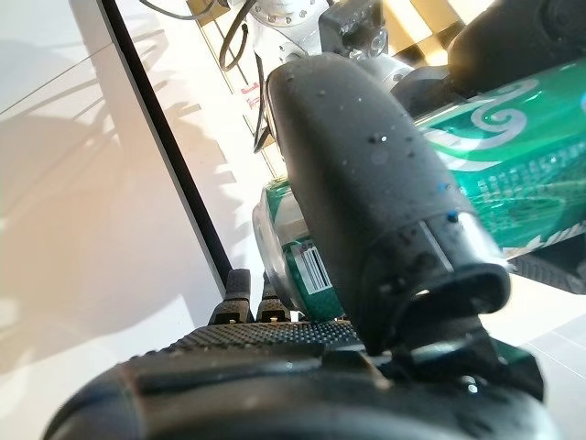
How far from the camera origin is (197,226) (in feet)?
1.073

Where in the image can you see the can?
[512, 156]

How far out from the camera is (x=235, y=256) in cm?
30.9

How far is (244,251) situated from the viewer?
0.307 metres

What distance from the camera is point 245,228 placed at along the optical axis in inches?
12.12

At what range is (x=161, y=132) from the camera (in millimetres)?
335

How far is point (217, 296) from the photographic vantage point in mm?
321

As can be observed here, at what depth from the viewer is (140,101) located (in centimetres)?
34.1
